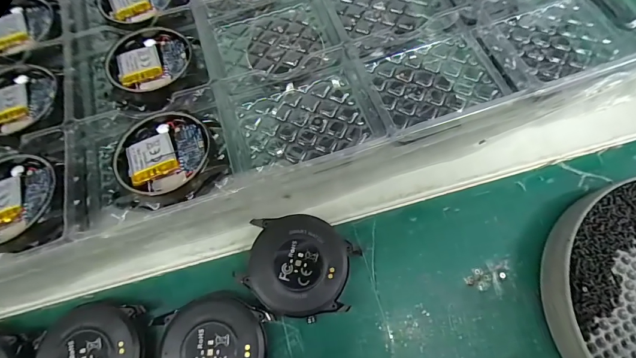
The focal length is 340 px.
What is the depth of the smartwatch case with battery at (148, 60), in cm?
18.6
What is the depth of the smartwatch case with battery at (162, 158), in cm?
16.3
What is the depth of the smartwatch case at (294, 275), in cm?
15.8
